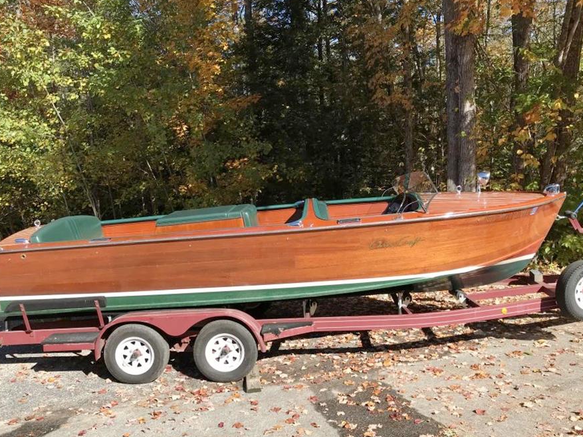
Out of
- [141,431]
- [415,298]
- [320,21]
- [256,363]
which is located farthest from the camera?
[320,21]

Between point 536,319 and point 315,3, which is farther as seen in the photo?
point 315,3

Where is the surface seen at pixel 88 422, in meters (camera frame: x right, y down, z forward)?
(-1.70, 1.71, 3.96)

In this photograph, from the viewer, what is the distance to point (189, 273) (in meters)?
4.47

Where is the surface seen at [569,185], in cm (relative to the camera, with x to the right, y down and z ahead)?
(475, -56, 820)

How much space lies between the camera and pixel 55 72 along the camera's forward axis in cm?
1045

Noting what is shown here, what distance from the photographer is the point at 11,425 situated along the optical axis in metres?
4.00

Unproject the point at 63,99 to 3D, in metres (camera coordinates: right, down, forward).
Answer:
(-5.67, -2.95, 11.88)

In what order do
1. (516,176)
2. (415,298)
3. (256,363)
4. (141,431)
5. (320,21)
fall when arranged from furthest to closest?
(320,21)
(516,176)
(415,298)
(256,363)
(141,431)

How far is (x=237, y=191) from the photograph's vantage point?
1172 centimetres

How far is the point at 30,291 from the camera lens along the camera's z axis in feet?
15.2

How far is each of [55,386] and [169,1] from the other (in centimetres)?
857

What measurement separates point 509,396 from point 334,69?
11339 millimetres

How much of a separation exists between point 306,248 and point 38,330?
9.12 ft

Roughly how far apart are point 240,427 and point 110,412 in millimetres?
1208

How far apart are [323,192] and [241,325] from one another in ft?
31.5

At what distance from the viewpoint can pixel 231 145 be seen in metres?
11.6

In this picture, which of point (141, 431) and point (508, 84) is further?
point (508, 84)

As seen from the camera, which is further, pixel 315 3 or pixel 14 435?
pixel 315 3

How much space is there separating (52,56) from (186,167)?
3820 millimetres

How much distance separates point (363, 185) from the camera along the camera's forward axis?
1380 cm

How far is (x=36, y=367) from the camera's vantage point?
5.19 meters

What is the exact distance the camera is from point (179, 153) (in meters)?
12.5
